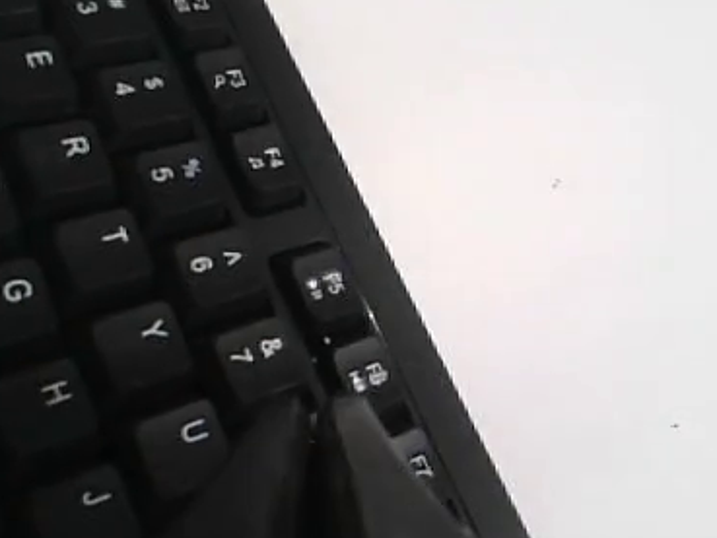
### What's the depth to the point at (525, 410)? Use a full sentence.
The z-distance from the camera to the point at (525, 410) is 22.5 centimeters.

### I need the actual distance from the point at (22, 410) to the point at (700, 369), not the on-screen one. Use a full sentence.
The actual distance between the point at (22, 410) and the point at (700, 369) is close to 17.6 centimeters.

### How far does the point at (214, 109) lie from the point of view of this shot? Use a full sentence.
Seen from the camera, the point at (214, 109) lies at a depth of 18.8 centimeters.

